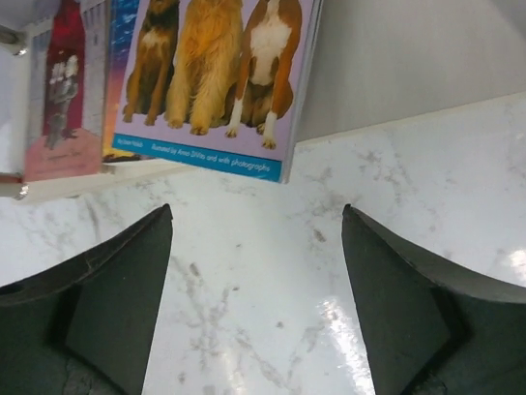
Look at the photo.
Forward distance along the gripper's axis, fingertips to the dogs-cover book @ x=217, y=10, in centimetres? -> 15.0
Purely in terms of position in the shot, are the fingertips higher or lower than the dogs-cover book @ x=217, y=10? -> lower
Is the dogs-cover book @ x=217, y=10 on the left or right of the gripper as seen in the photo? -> left
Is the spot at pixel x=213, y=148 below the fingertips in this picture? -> no
